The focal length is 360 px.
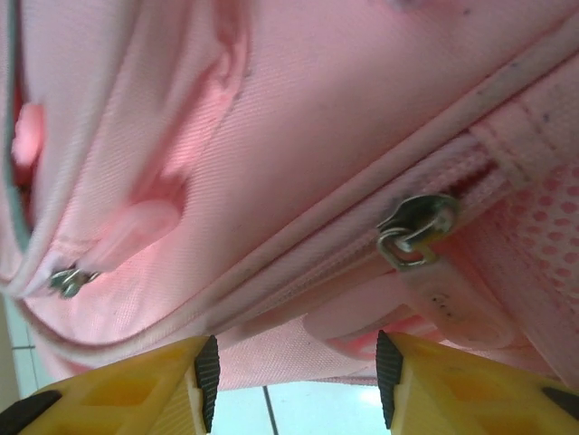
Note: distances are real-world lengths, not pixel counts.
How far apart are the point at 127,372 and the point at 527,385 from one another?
0.248ft

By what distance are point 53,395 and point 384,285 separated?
2.96 inches

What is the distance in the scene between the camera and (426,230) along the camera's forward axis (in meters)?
0.074

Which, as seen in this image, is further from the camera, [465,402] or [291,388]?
[291,388]

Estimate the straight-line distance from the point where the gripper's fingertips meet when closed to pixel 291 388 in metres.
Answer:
0.132

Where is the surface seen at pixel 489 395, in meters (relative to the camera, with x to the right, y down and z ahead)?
(0.037, 0.032, 0.065)

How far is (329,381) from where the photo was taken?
0.189 meters

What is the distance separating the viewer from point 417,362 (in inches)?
2.80

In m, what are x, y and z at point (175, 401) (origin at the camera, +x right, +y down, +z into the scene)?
(-0.021, 0.033, 0.065)

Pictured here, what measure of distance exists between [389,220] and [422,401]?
0.035m

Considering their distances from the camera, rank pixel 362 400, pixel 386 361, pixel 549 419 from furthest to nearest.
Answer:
1. pixel 362 400
2. pixel 386 361
3. pixel 549 419

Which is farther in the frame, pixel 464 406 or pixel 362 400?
pixel 362 400

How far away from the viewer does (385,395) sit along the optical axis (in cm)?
8.5

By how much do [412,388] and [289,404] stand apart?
165 mm

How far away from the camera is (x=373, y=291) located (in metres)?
0.095

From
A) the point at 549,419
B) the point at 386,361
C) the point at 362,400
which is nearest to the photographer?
the point at 549,419

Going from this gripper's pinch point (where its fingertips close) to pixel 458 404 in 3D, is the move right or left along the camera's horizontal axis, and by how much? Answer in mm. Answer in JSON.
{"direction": "right", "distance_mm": 26}

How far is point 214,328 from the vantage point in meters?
0.102

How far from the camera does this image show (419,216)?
75 mm

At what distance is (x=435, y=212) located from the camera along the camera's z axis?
73mm

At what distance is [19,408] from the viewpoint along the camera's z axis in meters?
0.060

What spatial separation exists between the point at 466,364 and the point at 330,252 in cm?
3.6

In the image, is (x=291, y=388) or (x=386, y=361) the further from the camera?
(x=291, y=388)

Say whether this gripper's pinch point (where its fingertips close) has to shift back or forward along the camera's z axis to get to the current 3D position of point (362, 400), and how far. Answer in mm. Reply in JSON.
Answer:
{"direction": "forward", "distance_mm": 86}

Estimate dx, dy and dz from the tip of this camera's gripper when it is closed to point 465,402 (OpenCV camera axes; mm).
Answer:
(27, -4, -34)

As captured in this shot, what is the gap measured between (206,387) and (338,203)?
53mm

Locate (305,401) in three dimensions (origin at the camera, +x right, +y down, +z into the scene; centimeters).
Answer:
(0.9, 10.3, 20.3)
